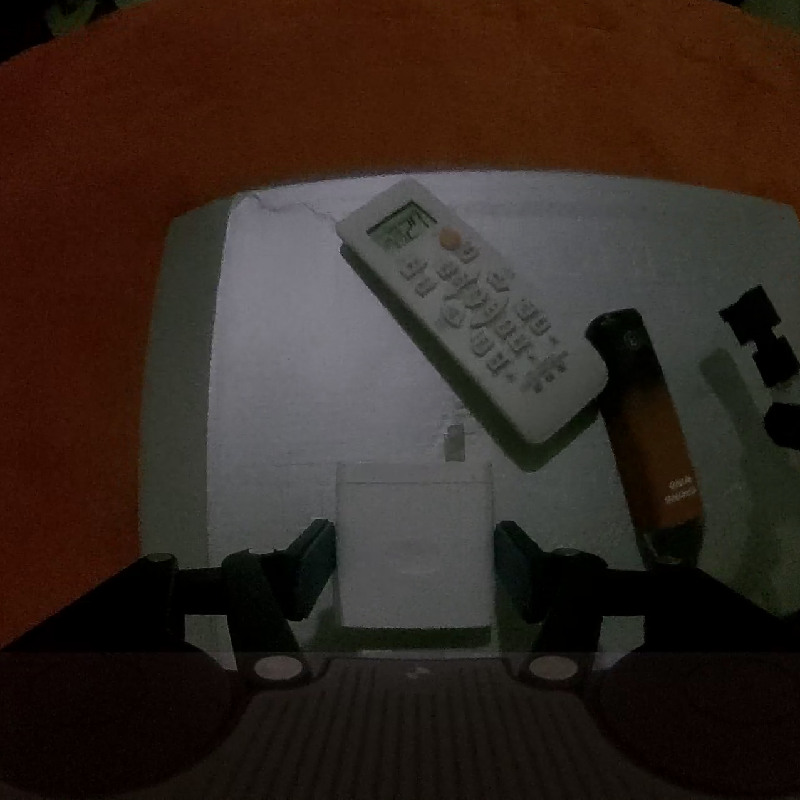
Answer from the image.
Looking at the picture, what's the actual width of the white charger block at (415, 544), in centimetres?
About 4.8 cm.
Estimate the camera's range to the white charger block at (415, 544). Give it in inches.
Depth: 5.5 in.
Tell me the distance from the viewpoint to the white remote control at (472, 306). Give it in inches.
7.2 in or so.
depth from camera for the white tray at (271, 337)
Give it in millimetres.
Estimated at 208 mm.
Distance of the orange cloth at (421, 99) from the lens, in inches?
Looks like 10.1 in.
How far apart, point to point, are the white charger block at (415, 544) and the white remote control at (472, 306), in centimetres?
Around 9.6 cm.
